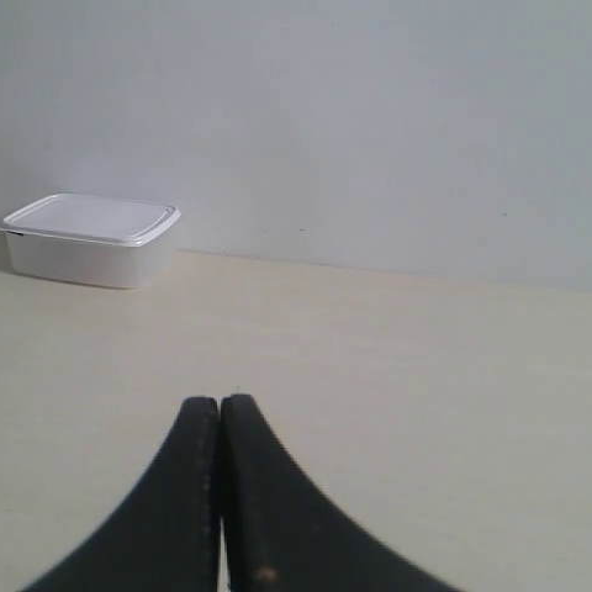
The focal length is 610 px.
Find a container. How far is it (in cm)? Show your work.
Position in the image: (67, 237)
Opposite edges: (0, 228), (173, 250)
Size in pixels = √((173 − 0)² + (250 − 228)²) = 174 px
Actual size ≈ 20.0 cm
Depth = focal length × actual size / size in pixels = 610 × 20.0 / 174 = 70.1 cm
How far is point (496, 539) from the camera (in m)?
0.368
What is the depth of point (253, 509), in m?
0.078
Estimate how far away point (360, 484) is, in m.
0.411
